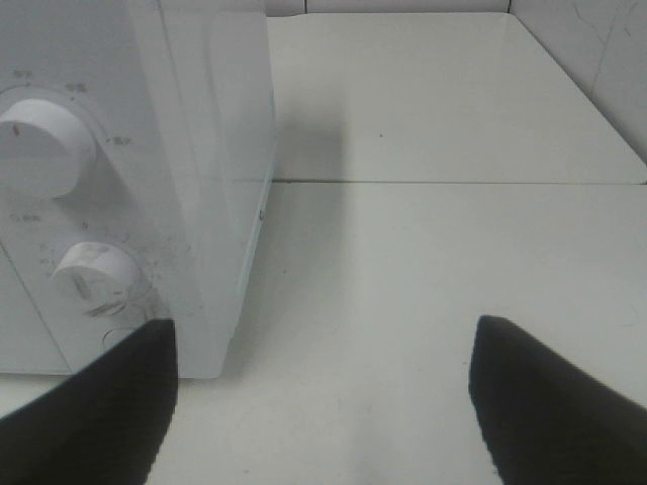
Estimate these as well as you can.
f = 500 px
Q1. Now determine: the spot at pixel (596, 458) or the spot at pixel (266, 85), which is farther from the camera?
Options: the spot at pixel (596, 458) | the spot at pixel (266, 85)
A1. the spot at pixel (266, 85)

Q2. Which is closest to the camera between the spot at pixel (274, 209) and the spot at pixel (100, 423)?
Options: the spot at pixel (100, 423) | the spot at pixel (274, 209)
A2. the spot at pixel (100, 423)

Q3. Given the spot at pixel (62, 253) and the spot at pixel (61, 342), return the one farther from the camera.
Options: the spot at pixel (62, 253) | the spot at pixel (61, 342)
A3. the spot at pixel (61, 342)

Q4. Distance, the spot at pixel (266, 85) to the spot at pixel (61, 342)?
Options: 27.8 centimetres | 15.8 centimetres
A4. 27.8 centimetres

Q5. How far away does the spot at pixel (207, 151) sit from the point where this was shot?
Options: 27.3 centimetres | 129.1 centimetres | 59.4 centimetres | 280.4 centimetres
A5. 27.3 centimetres

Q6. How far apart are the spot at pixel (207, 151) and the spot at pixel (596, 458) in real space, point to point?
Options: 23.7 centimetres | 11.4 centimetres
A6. 23.7 centimetres

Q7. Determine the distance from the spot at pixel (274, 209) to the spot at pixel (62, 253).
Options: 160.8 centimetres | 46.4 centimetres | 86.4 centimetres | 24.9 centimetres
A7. 24.9 centimetres

